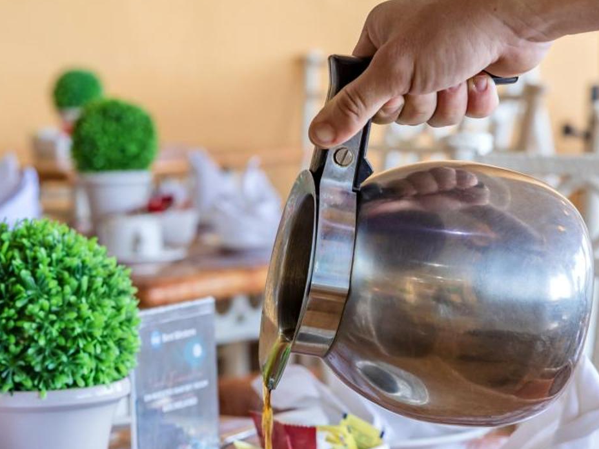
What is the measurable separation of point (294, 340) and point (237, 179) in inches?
106

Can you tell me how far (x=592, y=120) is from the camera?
2304 millimetres

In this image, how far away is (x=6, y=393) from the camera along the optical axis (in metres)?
1.02

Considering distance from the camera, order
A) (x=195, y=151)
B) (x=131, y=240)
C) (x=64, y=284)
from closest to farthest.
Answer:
(x=64, y=284)
(x=131, y=240)
(x=195, y=151)

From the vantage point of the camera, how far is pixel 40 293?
3.34 feet

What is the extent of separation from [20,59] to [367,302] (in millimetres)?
4042

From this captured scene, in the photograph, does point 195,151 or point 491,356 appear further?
point 195,151

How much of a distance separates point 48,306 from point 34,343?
3 centimetres

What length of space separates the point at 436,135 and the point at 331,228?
276 centimetres

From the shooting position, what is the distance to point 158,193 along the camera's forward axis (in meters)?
2.75

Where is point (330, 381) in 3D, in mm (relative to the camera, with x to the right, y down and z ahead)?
(26, 132, 1314)

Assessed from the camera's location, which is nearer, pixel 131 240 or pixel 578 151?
pixel 131 240

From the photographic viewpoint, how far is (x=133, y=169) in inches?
99.7

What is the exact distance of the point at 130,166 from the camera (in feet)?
8.29

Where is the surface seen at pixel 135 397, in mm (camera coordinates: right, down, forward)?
(-117, 123, 1111)

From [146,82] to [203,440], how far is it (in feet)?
12.5

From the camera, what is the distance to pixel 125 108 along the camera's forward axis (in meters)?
2.54

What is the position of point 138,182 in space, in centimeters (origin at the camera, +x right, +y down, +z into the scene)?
(-26, -7, 251)

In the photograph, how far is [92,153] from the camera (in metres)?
2.51

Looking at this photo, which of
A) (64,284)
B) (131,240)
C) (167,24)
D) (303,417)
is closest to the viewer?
(64,284)

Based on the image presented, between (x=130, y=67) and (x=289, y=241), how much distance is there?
4.11 meters

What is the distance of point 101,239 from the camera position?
243 centimetres
